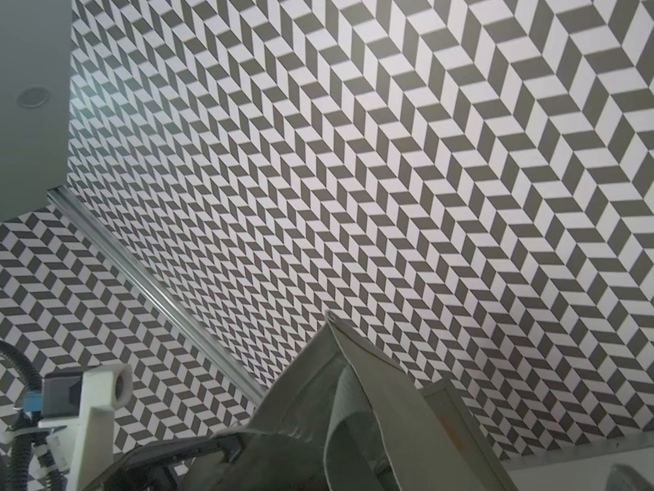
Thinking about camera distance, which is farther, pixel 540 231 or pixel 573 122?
pixel 540 231

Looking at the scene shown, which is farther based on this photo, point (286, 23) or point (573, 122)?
point (286, 23)

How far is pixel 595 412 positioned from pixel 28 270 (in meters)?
1.064

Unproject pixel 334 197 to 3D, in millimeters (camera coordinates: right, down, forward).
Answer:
(15, -58, 497)

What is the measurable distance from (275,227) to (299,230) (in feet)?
0.155

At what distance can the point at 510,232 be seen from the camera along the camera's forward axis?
0.373 meters

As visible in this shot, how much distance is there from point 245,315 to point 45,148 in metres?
0.467

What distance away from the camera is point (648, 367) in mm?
352

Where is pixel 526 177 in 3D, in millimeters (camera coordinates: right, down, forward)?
(195, -61, 336)

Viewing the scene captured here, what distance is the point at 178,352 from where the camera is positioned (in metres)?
0.926

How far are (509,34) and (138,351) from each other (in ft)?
2.972

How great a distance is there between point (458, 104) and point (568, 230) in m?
0.158

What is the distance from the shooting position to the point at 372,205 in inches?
18.33

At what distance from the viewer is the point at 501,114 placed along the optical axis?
0.323m

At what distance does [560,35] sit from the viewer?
270 mm

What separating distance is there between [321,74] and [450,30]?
150mm

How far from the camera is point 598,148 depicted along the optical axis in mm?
288

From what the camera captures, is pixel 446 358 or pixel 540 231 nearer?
pixel 540 231

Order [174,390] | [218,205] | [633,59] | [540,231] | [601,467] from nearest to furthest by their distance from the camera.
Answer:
1. [633,59]
2. [540,231]
3. [601,467]
4. [218,205]
5. [174,390]

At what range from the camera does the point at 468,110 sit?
34.0cm

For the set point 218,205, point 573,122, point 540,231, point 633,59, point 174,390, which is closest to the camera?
point 633,59

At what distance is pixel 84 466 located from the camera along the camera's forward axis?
306 mm

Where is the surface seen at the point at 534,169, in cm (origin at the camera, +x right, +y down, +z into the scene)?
(19.7, -6.8, 32.8)
